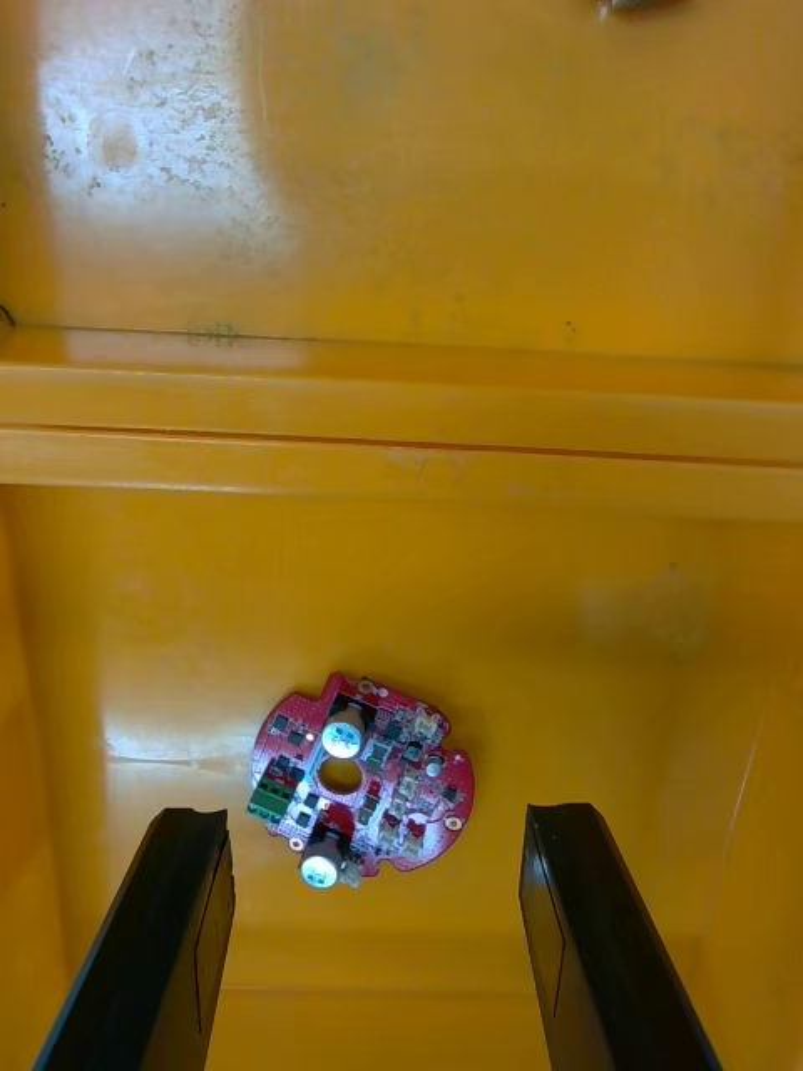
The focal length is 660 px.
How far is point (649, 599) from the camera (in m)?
0.26
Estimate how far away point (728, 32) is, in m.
0.19
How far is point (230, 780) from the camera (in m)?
0.28
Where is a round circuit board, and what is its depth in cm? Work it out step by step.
Pixel: (404, 789)
Opposite edges: (291, 695), (426, 864)
Apparent size = sqrt((426 - 291)^2 + (864 - 695)^2) = 216 px
Actual size: about 9.3 cm
Distance from the camera = focal length * actual size / apparent size = 660 * 9.3 / 216 = 28.4 cm
